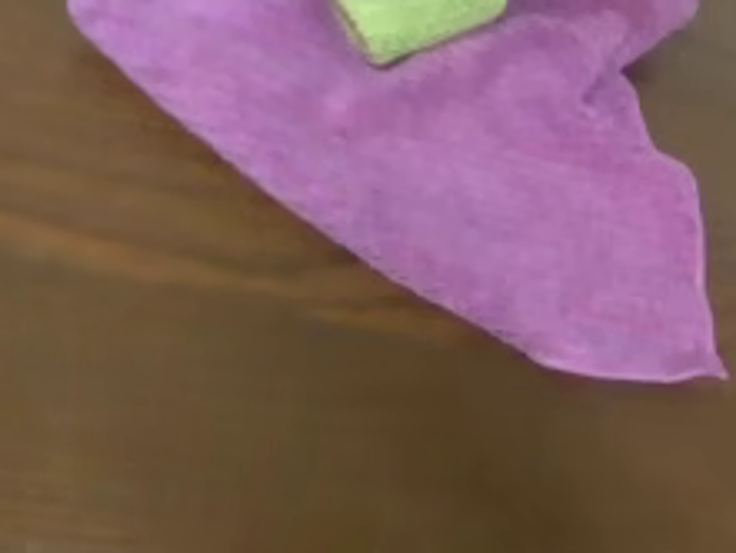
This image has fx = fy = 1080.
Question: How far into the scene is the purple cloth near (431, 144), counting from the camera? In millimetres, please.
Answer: ~476mm.

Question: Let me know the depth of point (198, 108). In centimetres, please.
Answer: ~44.9cm.

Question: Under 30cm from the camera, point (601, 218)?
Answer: No.

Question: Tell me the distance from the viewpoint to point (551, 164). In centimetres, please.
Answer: ~49.1cm.

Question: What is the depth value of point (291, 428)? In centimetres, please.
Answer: ~38.2cm.

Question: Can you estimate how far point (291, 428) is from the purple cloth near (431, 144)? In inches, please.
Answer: ~6.1in.

